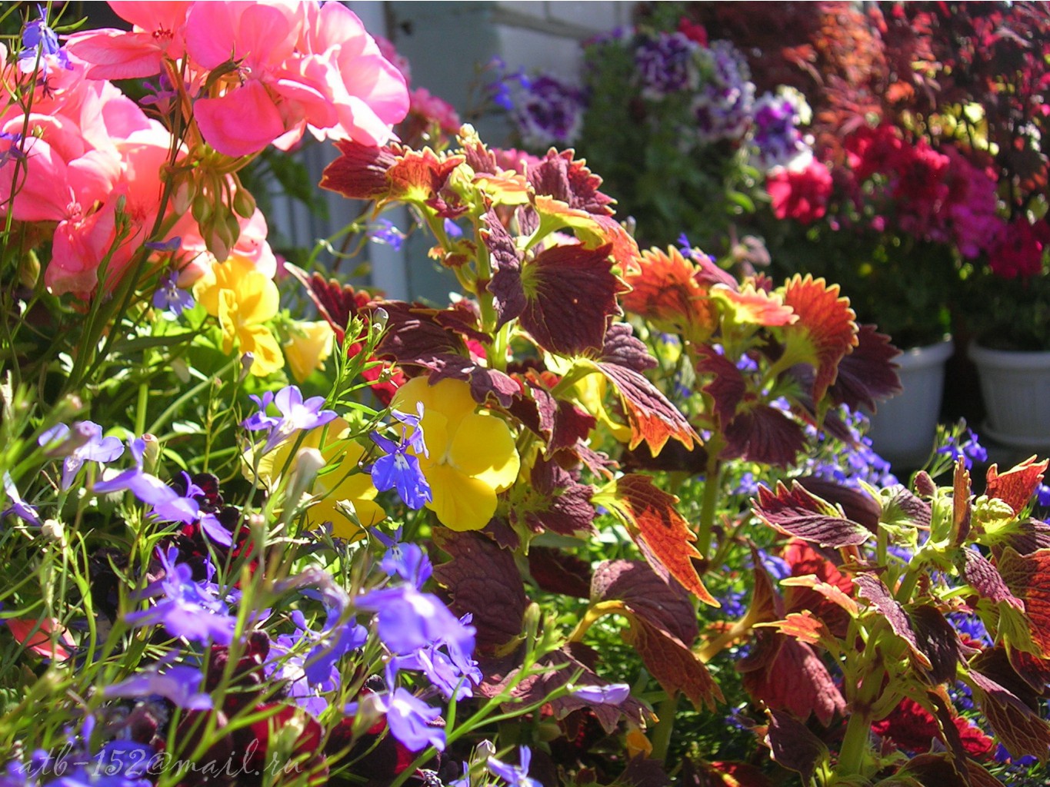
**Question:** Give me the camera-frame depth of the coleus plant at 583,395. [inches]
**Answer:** approx. 24.4 in

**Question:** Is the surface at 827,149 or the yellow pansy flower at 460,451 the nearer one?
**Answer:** the yellow pansy flower at 460,451

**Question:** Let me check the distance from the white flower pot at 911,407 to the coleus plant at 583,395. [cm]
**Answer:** approx. 89.2 cm

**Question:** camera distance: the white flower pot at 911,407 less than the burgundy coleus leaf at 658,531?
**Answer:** no

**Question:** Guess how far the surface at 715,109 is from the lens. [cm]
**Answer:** approx. 155.6 cm

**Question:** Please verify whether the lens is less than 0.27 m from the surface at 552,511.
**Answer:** no

